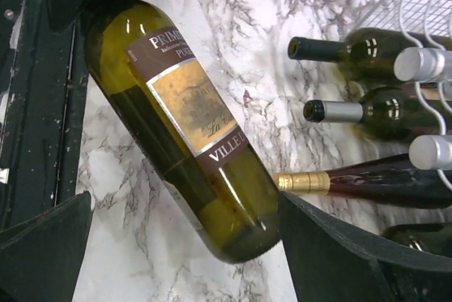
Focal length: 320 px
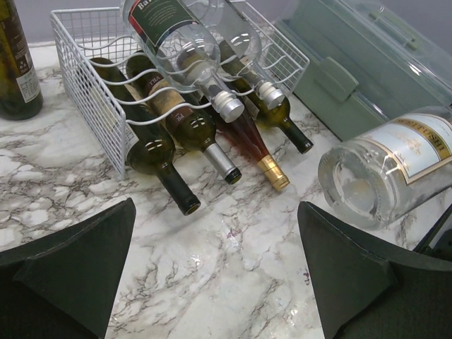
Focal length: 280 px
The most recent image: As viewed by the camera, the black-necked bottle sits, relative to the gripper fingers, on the left.
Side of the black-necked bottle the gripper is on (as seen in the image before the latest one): right
